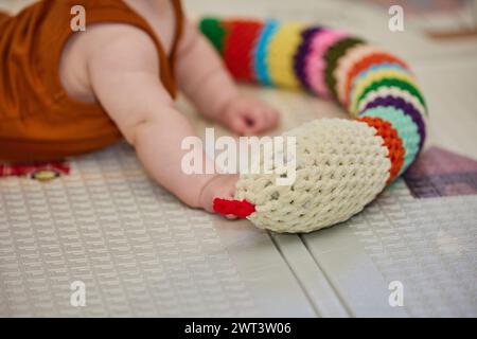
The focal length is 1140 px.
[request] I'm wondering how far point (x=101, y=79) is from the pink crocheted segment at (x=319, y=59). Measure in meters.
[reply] ~0.293 meters
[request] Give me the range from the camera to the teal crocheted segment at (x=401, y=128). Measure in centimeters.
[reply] 112.3 centimeters from the camera.
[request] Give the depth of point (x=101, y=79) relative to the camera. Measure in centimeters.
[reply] Close to 115.8 centimeters.
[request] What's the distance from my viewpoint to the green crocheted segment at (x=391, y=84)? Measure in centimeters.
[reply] It's 120.0 centimeters away.
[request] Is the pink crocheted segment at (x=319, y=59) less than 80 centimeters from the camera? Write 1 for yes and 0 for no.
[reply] 0
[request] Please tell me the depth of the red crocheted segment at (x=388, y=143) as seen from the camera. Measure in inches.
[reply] Depth: 43.0 inches.
